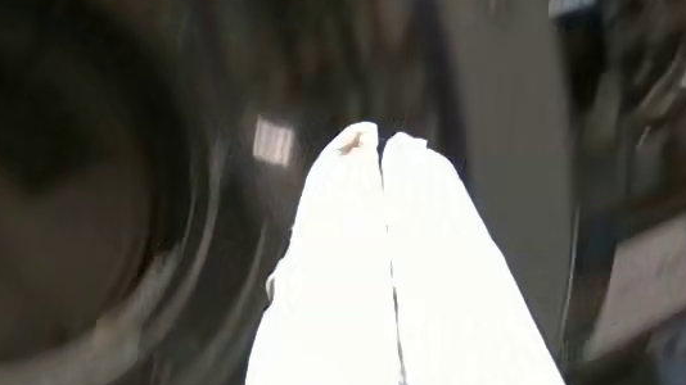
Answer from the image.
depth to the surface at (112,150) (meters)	0.764
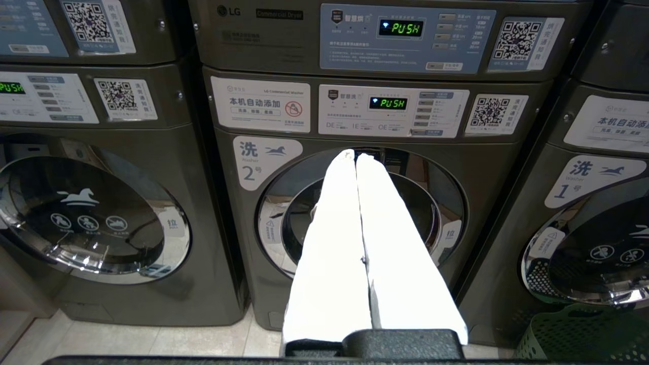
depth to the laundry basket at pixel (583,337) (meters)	1.101
